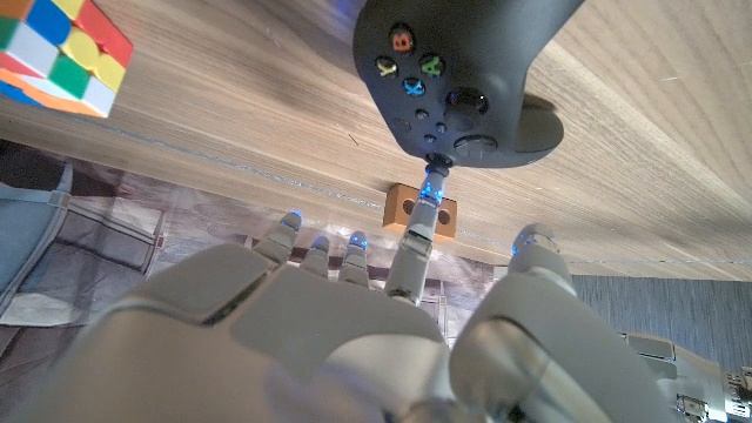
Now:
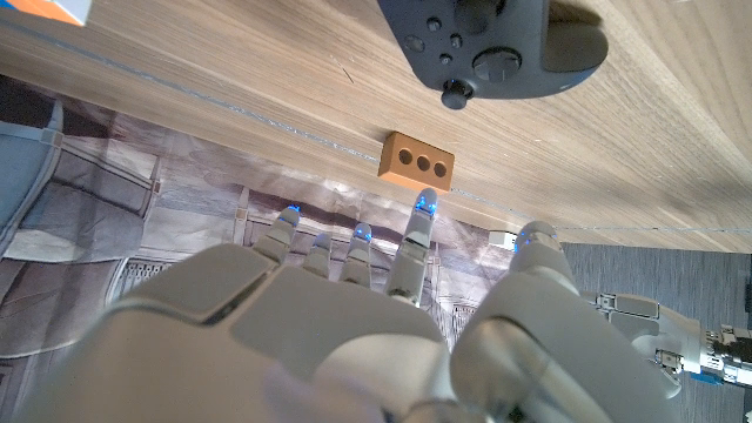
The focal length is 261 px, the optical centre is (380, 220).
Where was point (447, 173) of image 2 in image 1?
[450, 220]
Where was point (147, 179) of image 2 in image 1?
[150, 234]
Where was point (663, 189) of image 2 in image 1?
[667, 228]
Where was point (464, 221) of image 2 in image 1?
[468, 257]
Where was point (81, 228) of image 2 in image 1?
[81, 288]
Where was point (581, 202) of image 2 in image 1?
[585, 239]
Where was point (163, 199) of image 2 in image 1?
[166, 253]
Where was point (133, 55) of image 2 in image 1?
[147, 126]
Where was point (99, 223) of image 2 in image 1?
[99, 282]
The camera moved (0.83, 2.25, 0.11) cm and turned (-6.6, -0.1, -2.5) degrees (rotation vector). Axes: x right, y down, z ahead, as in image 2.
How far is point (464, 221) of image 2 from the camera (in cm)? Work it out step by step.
In image 1: (468, 257)
Lens distortion: small
Without the rotation = (468, 257) rotated by (6.6, 0.1, 2.5) degrees = (467, 230)
Disparity in y = 230 - 221 = 9 px, too small to triangulate
Depth: about 86.4 cm
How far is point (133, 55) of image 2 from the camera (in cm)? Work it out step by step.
In image 1: (147, 126)
Lens distortion: small, but non-square pixels can throw off triangulation
Depth: about 30.0 cm
